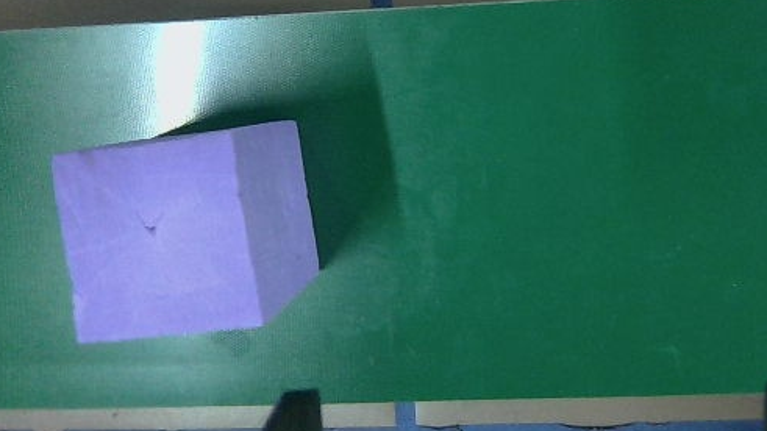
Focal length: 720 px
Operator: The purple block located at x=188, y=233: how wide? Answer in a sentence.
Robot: To grasp the purple block located at x=188, y=233, the gripper must open about 7.9 cm.
